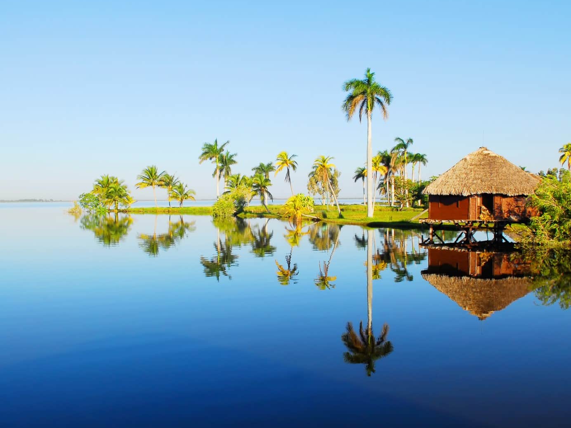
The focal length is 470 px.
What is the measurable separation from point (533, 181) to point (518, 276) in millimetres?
17047

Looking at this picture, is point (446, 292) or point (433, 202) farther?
point (433, 202)

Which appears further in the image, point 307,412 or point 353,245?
point 353,245

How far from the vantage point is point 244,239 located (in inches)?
1522

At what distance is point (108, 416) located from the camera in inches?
316

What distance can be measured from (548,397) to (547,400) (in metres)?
0.15

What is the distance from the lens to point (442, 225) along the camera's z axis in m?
42.0

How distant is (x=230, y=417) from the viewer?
7.90 m

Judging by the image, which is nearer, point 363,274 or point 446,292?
point 446,292

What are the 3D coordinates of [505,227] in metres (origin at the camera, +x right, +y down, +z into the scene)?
(16.93, 1.03, 36.11)

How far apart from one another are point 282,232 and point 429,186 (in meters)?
15.4

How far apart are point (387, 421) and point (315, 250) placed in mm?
23007

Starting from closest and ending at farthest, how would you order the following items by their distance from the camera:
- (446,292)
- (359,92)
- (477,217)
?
(446,292) < (477,217) < (359,92)

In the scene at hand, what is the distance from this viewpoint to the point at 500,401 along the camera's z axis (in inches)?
326

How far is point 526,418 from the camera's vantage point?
764 cm

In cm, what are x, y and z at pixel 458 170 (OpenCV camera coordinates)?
(1294, -325, 3515)

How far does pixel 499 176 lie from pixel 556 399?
27.8 metres

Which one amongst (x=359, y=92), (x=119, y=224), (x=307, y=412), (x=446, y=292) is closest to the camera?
(x=307, y=412)

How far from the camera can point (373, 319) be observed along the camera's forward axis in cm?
1393

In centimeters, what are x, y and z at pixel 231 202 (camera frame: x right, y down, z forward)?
(-841, -182, 7345)

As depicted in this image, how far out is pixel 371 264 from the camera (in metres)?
24.4

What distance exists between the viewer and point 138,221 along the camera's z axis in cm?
6623

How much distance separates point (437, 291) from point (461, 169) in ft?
64.5
